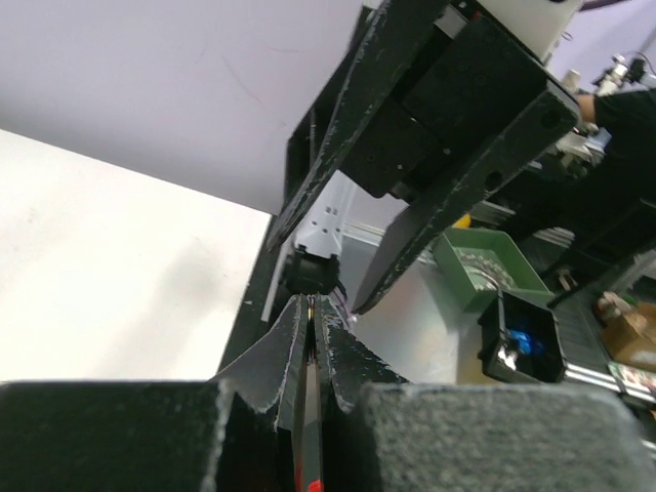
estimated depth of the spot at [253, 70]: 0.81 meters.
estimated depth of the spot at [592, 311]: 2.59 meters.
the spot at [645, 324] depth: 2.28 meters.
